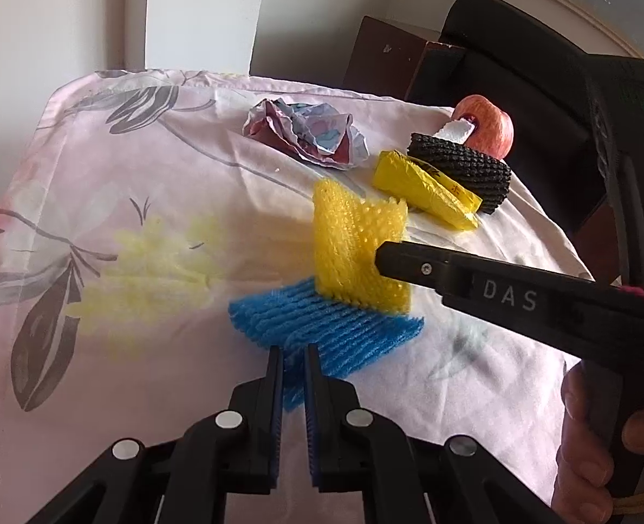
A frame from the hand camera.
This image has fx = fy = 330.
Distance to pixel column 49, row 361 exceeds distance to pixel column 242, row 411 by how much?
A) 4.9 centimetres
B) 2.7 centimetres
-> B) 2.7 centimetres
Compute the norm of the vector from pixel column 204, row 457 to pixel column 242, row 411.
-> 2.2 centimetres
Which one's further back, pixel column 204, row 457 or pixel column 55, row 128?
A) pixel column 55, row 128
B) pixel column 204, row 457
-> A) pixel column 55, row 128
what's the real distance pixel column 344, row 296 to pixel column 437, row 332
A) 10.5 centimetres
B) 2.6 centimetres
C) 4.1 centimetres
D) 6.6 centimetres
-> D) 6.6 centimetres
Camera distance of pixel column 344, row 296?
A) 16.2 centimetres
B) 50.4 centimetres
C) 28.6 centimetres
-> A) 16.2 centimetres
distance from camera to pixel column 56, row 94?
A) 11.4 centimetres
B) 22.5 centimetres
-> B) 22.5 centimetres
